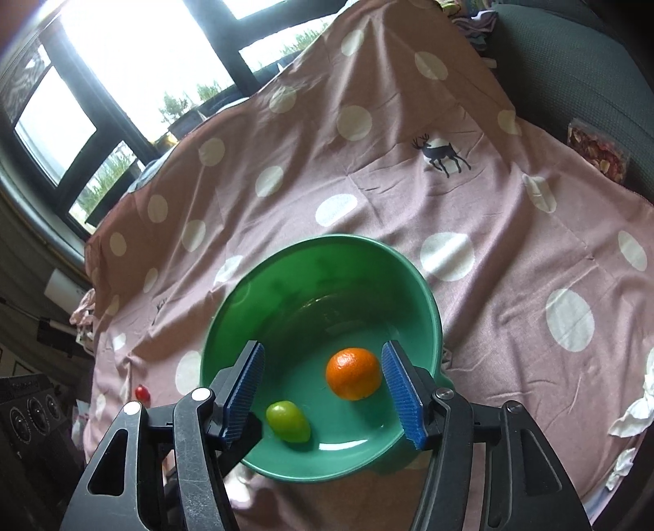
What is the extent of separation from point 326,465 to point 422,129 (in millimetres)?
473

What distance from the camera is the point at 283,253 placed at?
0.811 feet

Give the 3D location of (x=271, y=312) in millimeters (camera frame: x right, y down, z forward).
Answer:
(-62, 36, 278)

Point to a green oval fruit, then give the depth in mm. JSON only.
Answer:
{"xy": [287, 421], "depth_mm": 196}

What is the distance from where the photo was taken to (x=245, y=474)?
171 mm

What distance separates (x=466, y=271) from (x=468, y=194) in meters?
0.136

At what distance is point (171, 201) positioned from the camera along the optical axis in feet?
1.665

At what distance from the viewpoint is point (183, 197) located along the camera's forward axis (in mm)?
503

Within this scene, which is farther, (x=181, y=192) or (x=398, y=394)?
(x=181, y=192)

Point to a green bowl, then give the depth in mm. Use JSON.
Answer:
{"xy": [425, 294], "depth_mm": 157}

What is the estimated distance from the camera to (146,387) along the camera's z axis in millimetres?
341

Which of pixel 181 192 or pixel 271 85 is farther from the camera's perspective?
pixel 181 192

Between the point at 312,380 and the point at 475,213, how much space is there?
0.915 ft

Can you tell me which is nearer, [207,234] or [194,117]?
[207,234]

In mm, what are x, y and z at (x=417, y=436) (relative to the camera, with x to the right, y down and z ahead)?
(29, 50, 66)

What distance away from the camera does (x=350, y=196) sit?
0.373 metres

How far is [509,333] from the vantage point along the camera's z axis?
185 millimetres

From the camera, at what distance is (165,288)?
1.551 ft

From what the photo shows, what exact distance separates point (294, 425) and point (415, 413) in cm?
16.0

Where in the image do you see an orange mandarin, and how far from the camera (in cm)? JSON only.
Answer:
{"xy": [353, 373], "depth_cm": 19.0}
